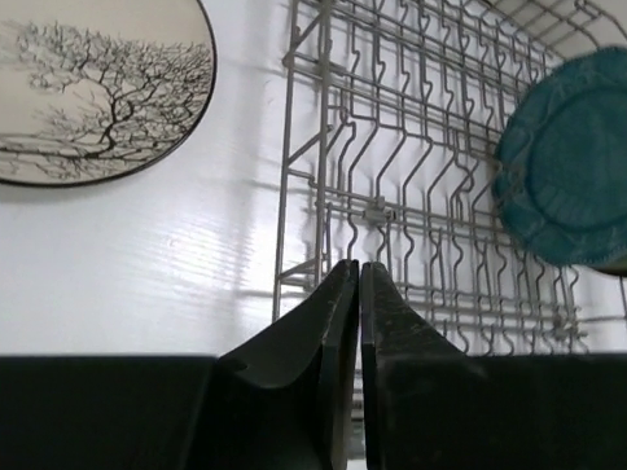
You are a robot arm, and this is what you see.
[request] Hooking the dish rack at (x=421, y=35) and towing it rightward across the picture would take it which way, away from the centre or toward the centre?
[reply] away from the centre
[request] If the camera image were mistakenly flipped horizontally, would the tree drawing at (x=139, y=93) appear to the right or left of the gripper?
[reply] right
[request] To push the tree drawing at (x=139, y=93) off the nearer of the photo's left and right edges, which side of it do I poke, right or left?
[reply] right
